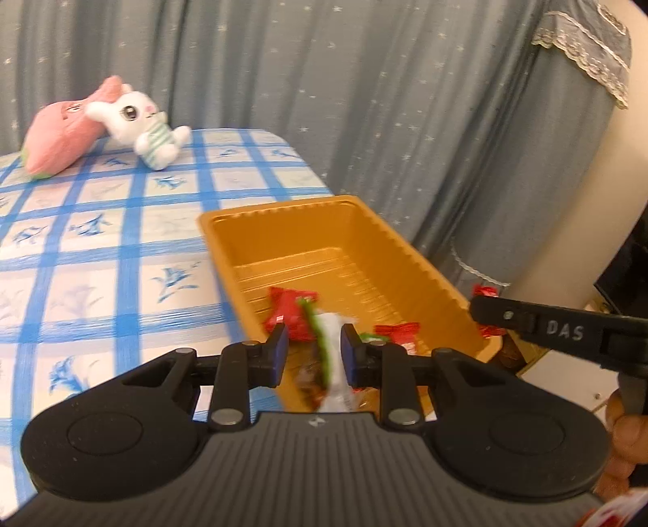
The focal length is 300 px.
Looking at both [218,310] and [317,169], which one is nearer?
[218,310]

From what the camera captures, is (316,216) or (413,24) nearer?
(316,216)

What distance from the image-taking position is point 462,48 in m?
0.77

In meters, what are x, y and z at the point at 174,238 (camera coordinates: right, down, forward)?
(-0.176, -0.022, 0.350)

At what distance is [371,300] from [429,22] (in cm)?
92.9

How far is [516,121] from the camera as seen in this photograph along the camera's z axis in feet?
2.81

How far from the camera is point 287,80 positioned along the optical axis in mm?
713

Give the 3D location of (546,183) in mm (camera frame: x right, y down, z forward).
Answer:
(844, -269, 847)

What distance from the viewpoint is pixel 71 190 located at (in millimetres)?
371

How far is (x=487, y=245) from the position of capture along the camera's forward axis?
108.3 cm

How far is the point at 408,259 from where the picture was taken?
0.33 m

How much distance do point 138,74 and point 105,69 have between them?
172mm

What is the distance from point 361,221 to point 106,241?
0.33 meters

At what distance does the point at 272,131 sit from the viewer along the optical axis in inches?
31.47

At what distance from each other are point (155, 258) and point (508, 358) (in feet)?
5.05

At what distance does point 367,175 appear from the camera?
1099 mm

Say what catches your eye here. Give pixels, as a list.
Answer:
- blurred white-and-green packet (333, 357)

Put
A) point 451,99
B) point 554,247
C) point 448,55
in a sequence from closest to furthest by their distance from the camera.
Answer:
point 448,55
point 451,99
point 554,247
